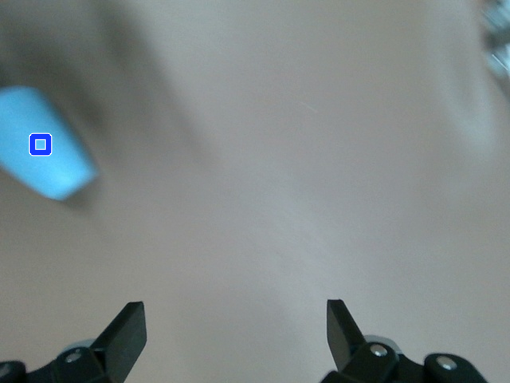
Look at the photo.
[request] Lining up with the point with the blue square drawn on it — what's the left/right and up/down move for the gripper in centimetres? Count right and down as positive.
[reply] -20.1, -9.1
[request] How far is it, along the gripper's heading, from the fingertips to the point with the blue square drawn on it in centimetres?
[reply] 15.1
